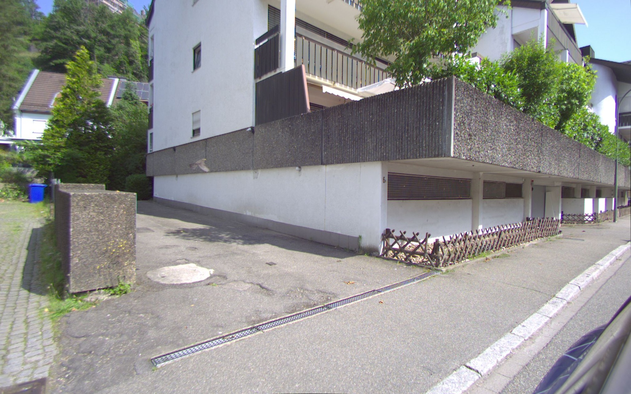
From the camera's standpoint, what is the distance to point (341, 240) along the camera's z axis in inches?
298

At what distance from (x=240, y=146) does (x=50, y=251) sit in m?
7.18

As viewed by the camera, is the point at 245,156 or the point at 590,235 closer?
the point at 245,156

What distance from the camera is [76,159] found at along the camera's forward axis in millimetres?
19437

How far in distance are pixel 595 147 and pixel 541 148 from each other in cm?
753

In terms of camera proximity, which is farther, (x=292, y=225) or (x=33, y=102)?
(x=33, y=102)

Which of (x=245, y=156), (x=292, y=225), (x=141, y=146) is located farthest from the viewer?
(x=141, y=146)

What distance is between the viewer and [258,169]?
34.0ft

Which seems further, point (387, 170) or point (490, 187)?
point (490, 187)

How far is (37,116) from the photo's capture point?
34.9 m

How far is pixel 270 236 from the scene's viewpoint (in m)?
8.50

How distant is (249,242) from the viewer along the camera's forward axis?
7752 mm

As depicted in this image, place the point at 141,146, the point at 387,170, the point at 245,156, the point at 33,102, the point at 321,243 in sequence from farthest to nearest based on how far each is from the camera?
the point at 33,102, the point at 141,146, the point at 245,156, the point at 321,243, the point at 387,170

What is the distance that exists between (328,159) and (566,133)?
839cm

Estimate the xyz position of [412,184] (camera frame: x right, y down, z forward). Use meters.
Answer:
(2.45, -0.20, 7.93)

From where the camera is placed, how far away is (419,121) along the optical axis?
5969 millimetres

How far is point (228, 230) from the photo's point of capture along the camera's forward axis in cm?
929

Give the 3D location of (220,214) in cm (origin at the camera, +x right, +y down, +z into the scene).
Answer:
(-347, 76, 1239)

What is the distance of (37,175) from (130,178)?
22.9 ft

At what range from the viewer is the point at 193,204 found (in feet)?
47.0

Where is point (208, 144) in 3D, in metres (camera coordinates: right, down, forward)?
(-4.11, -1.85, 13.00)

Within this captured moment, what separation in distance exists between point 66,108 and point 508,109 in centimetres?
2300

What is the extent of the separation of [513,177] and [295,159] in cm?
883
